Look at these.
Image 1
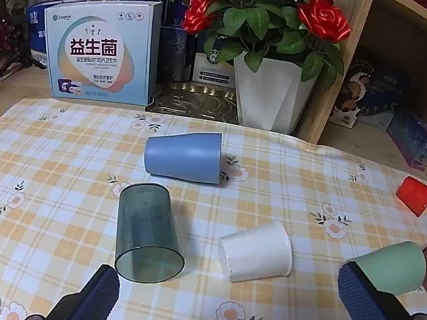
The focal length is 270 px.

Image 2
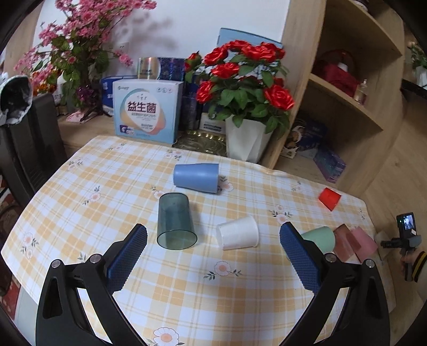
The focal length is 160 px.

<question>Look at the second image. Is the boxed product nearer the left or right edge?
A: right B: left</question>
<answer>B</answer>
